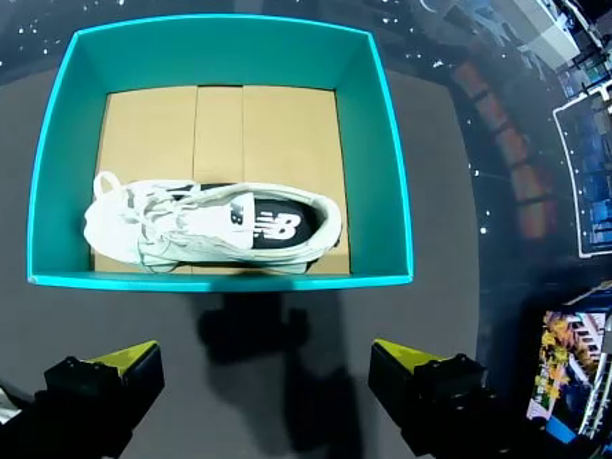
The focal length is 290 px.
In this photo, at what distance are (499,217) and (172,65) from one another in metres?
0.644

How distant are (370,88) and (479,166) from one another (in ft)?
1.125

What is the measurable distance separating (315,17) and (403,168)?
0.402 metres

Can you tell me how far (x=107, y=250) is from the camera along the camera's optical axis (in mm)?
261

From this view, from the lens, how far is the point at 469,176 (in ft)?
1.647

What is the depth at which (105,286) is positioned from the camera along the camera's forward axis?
0.192 m

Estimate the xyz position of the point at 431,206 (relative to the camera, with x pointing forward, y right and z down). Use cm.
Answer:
(46.0, 21.2, -3.9)

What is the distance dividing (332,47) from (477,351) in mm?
568

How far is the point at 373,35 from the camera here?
49.3 centimetres

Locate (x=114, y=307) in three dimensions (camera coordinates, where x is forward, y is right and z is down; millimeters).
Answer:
(310, -245, 100)

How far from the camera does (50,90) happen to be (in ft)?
1.019

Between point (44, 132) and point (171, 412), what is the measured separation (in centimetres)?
37.9

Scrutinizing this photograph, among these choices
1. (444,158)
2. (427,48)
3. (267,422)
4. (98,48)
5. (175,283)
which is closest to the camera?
(175,283)

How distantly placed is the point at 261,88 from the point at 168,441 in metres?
0.537

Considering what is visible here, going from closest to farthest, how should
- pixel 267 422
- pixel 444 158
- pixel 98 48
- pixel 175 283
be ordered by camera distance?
pixel 175 283 < pixel 98 48 < pixel 267 422 < pixel 444 158

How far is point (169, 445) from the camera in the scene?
295 mm

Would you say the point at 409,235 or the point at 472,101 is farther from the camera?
the point at 472,101

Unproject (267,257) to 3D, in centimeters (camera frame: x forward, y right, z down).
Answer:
(26.9, -3.6, 2.6)

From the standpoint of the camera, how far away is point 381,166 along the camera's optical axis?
31.4 cm

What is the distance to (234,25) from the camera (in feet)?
0.894

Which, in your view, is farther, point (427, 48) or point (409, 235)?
point (427, 48)

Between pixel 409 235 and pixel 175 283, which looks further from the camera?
pixel 409 235

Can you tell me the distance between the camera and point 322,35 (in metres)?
0.304
